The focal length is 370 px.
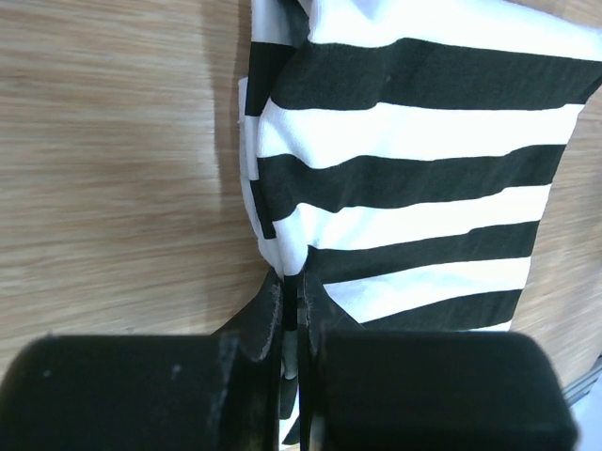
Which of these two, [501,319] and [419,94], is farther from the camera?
[501,319]

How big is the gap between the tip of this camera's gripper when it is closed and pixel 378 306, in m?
0.042

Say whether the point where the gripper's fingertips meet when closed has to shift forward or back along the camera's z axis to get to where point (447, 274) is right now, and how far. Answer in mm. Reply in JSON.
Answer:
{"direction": "forward", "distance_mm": 23}

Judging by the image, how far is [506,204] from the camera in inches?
6.63

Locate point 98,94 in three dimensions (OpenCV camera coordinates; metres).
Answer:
(-0.053, -0.035, 0.095)

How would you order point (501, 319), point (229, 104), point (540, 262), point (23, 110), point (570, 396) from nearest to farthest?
point (23, 110)
point (229, 104)
point (501, 319)
point (540, 262)
point (570, 396)

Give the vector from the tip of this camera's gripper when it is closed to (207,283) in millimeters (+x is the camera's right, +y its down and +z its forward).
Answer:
(-32, 3, -11)

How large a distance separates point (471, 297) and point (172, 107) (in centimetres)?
16.0

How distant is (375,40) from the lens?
104 millimetres

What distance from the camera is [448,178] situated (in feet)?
0.475

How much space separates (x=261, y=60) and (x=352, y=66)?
26 millimetres

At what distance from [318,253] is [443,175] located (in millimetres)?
58

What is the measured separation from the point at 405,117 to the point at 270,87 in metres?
0.048

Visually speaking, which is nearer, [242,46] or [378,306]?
[242,46]

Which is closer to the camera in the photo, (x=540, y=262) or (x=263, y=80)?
(x=263, y=80)

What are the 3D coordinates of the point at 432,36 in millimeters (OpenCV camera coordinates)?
(41, -60, 114)

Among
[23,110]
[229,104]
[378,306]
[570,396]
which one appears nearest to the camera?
[23,110]

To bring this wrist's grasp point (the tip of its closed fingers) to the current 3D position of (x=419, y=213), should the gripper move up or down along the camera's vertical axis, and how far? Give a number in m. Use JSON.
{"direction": "up", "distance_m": 0.024}

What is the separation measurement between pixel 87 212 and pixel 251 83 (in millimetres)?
61

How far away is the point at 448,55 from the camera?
0.392 ft

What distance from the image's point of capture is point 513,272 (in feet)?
0.617

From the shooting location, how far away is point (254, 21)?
10.4 centimetres

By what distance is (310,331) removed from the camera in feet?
0.261

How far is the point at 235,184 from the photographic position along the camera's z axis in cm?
12.7

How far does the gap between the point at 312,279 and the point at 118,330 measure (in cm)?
7.0

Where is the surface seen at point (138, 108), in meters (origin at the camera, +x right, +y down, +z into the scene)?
(-0.045, -0.033, 0.101)

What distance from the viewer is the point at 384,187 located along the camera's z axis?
0.441ft
